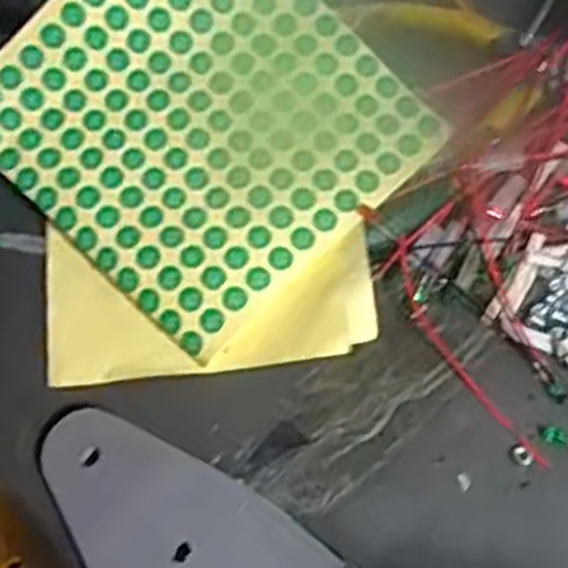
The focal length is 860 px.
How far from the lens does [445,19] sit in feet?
1.249

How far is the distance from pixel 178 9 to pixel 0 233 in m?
0.119

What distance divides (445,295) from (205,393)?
4.08 inches

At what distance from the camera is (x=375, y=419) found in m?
0.327

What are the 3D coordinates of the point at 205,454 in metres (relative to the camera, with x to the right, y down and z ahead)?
(-0.030, 0.065, 0.327)

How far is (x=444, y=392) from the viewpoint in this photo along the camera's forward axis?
1.082 feet

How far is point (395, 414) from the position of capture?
1.074 ft

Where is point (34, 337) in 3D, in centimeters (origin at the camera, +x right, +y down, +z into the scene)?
(-10.1, 2.2, 35.4)

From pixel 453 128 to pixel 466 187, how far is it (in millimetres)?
26

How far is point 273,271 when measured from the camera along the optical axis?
1.099ft

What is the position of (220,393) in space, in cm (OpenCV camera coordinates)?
(-2.5, 4.3, 33.4)

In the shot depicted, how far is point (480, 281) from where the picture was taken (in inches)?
13.53

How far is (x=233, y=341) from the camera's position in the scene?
330mm

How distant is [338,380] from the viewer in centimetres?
33.6

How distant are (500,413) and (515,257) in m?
0.065

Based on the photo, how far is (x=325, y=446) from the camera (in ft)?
1.057

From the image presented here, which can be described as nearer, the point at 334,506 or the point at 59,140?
the point at 334,506

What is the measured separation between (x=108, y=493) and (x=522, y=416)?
15.8cm

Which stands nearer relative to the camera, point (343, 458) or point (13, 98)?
point (343, 458)

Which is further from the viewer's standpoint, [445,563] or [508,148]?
[508,148]
